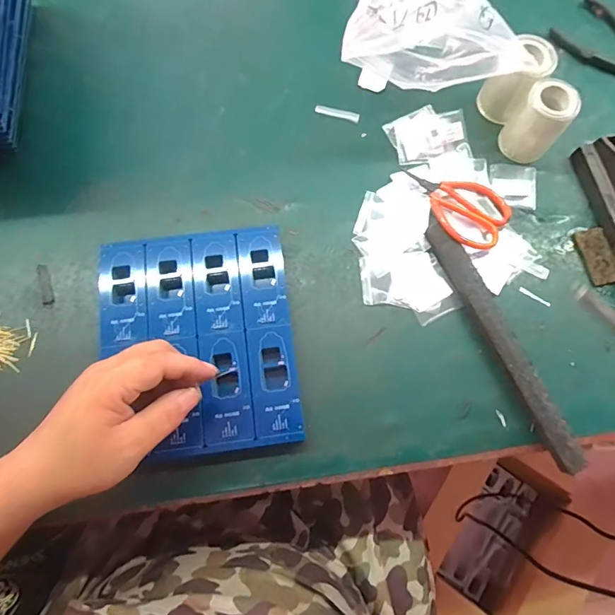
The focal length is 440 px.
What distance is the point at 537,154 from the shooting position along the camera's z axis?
444 mm

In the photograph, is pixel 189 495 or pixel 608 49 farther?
pixel 608 49

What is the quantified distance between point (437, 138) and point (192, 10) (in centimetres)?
31.9

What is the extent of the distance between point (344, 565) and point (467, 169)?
0.43 m

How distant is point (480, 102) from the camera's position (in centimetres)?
47.3

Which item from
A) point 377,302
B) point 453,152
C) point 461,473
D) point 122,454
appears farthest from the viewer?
point 461,473

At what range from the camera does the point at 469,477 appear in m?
0.89

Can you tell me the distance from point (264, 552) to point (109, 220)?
35.4 cm

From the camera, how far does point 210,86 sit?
46.7 centimetres

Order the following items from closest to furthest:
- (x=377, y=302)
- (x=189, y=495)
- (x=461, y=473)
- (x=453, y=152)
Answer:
(x=189, y=495), (x=377, y=302), (x=453, y=152), (x=461, y=473)

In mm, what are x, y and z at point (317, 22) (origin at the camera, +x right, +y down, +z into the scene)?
(11, -324, 502)

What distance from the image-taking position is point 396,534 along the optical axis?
0.50 metres

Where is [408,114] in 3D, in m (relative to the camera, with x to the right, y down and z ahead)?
(0.106, -0.201, 0.461)

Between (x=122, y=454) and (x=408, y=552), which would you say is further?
(x=408, y=552)

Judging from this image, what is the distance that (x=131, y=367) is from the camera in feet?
0.93

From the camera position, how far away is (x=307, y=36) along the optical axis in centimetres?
49.9

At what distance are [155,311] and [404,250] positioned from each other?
0.774 ft

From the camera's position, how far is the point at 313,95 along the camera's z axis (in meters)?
0.48

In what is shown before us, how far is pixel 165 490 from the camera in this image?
36.1cm

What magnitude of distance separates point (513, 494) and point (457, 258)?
33.58 inches

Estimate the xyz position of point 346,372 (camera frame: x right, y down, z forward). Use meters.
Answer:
(0.035, 0.058, 0.395)

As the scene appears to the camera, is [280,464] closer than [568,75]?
Yes

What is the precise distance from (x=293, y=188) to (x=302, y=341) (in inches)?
6.20
